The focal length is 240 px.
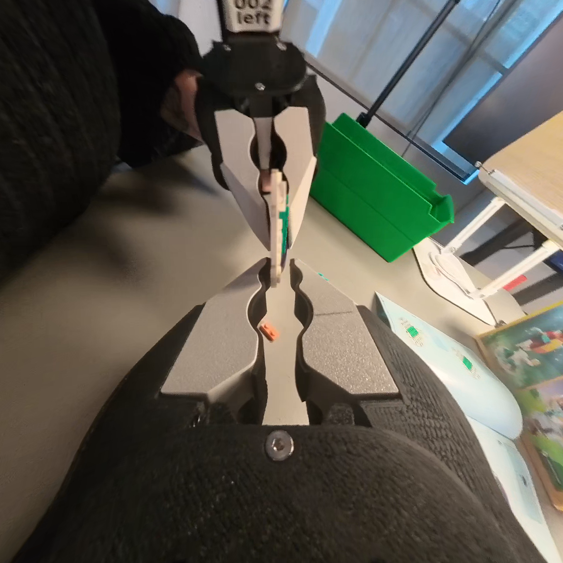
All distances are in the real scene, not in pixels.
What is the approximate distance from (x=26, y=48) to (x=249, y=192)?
0.103 metres

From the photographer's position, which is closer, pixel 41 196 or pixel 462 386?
pixel 41 196

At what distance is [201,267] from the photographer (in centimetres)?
20.6

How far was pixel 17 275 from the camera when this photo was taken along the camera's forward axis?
14.0 centimetres

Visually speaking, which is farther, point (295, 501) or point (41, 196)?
point (41, 196)

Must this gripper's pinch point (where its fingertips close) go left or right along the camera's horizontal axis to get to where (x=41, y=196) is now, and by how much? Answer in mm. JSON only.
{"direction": "left", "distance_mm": 118}

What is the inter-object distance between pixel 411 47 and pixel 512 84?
1571 mm

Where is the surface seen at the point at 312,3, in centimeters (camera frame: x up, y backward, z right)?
(234.9, -199.7, 26.4)

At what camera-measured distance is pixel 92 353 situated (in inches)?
5.26

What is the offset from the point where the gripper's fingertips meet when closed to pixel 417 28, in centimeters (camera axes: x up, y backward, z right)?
(202.3, -174.4, 109.7)

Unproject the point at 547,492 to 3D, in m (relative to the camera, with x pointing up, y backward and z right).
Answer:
(-0.206, -0.231, 0.260)

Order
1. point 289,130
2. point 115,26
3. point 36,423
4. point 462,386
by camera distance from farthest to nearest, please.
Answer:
1. point 462,386
2. point 115,26
3. point 289,130
4. point 36,423

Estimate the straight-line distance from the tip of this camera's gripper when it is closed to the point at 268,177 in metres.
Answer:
0.096

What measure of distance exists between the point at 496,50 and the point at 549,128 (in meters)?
2.380

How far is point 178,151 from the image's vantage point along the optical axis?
31.4cm

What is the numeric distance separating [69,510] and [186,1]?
3364 millimetres

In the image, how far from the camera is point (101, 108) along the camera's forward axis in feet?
0.456

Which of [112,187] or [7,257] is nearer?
[7,257]

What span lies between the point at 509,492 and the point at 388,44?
291.4 cm

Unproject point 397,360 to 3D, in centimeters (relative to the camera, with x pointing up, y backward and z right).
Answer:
(-2.4, -7.3, 3.6)

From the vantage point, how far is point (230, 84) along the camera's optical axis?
16.3 centimetres

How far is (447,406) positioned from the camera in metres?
0.061

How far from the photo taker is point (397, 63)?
6.683 feet

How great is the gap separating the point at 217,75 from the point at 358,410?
214 mm

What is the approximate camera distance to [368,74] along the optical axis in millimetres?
2136

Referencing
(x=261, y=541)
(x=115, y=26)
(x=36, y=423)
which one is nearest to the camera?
(x=261, y=541)

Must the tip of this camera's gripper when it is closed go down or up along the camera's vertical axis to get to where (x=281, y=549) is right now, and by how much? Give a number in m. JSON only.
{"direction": "down", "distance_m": 0.056}
